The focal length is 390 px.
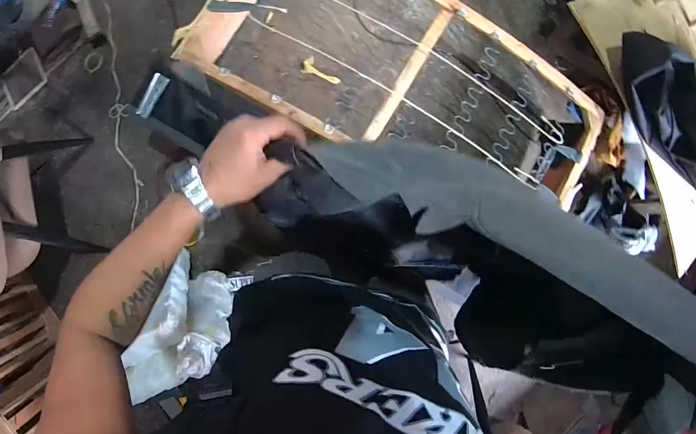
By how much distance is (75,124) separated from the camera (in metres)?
1.200

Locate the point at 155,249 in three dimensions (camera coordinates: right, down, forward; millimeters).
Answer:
(-184, 34, 336)

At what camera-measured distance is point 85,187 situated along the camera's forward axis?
1.248 m

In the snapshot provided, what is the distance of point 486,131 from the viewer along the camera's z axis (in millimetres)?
1344

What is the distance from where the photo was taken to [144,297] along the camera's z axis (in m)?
0.331

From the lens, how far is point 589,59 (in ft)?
4.075

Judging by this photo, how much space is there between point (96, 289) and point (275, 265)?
1.579 ft

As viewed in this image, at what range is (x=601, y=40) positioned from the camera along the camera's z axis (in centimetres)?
84.6

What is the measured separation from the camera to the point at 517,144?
4.505 ft

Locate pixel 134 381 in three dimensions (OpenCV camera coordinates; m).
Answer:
(-0.606, 0.501, 0.926)

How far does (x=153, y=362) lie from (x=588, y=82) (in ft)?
6.050

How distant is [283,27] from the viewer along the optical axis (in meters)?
1.253

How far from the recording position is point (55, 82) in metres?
1.187

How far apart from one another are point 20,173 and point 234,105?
674mm

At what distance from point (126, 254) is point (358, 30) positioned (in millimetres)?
1225

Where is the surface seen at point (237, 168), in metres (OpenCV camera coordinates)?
(-0.104, -0.046, 0.353)
